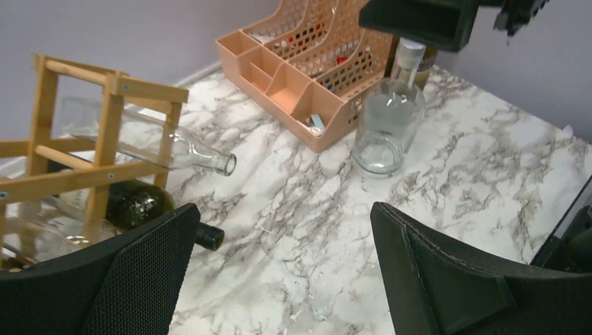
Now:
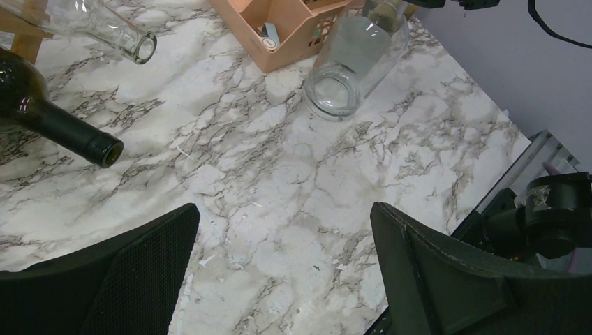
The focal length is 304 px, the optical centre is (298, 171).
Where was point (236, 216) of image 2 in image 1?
[314, 275]
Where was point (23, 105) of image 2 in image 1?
hidden
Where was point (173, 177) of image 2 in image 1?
[261, 250]
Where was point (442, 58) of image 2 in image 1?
[478, 97]
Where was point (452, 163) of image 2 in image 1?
[513, 192]
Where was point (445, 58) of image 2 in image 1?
[481, 96]
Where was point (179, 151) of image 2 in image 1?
[262, 229]
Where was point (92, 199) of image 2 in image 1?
[208, 277]
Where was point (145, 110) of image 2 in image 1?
[234, 203]
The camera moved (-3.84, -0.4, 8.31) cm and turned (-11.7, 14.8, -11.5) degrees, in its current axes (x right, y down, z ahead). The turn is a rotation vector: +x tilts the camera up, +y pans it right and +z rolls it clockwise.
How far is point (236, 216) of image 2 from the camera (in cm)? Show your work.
Match in image 1: (314, 275)
Lens distortion: small
Corrected for the turn = (314, 275) rotated by (11.7, -14.8, 11.5) degrees = (221, 204)
Shift in x = 221 - 236 = -15 px
Pixels from centre = 221 - 298 = -77 px
Depth = (focal length · move right - pixels from centre · move ahead) / shift = (304 · (-3.84) - (-77) · 8.31) / (-15) = (-1167.36 - (-639.87)) / (-15) = -527.49 / (-15) = 35.2 cm
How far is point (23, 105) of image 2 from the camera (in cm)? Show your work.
Match in image 1: hidden, so can't triangulate
Estimated depth ≈ 24.8 cm
